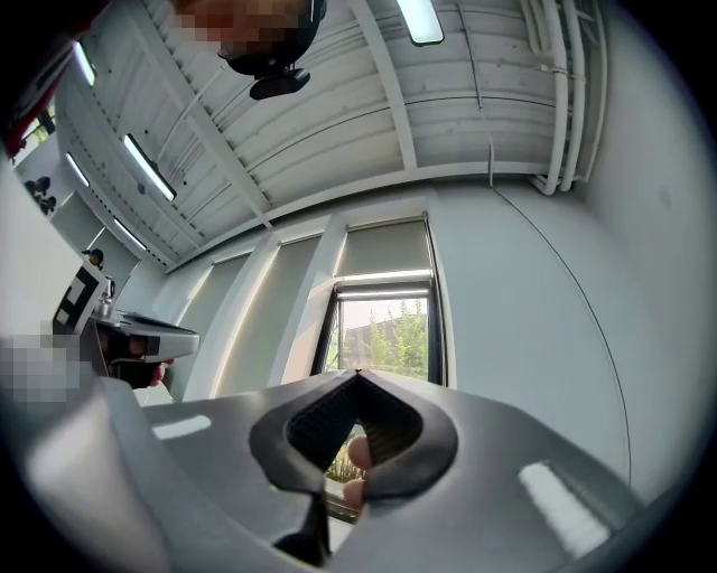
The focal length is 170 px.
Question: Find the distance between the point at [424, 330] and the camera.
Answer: The point at [424, 330] sits about 1.095 m away.

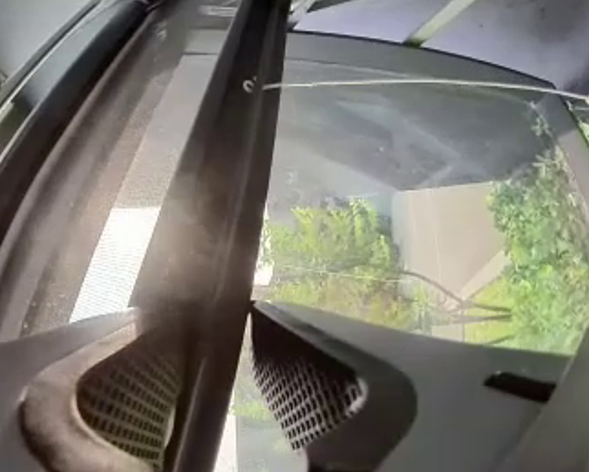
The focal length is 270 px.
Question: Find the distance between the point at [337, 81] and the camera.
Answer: The point at [337, 81] sits about 0.437 m away.

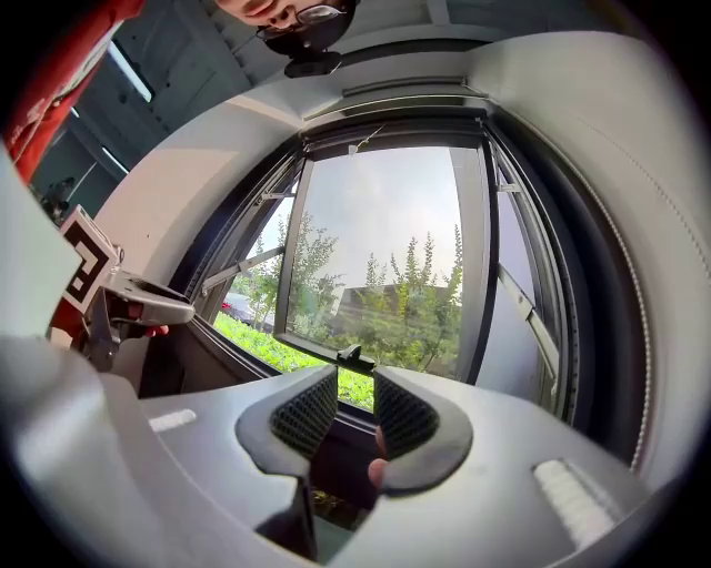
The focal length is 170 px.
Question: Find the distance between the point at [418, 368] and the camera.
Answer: The point at [418, 368] sits about 0.463 m away.

